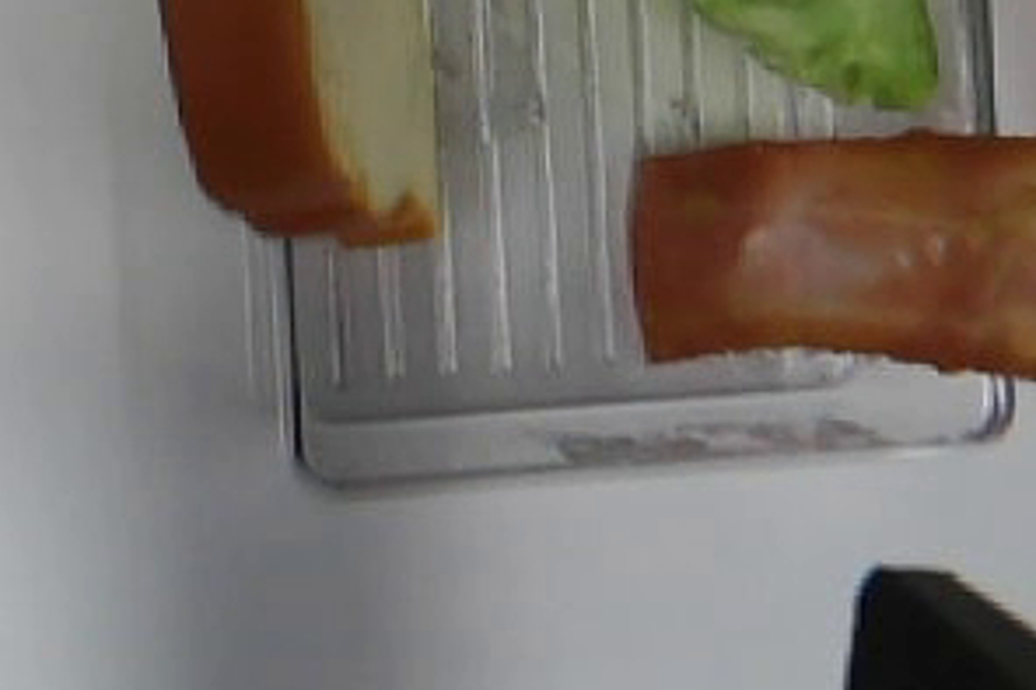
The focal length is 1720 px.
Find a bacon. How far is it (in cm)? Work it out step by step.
Position in the image: (1009, 253)
Opposite edges: (917, 134), (922, 362)
Size in pixels = √((922 - 917)² + (362 - 134)²) = 228 px
Real size ≈ 4.3 cm
Distance from the camera = focal length × real size / size in pixels = 1720 × 4.3 / 228 = 32.4 cm
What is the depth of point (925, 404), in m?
0.367
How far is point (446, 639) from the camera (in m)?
0.351
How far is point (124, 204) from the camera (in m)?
0.342
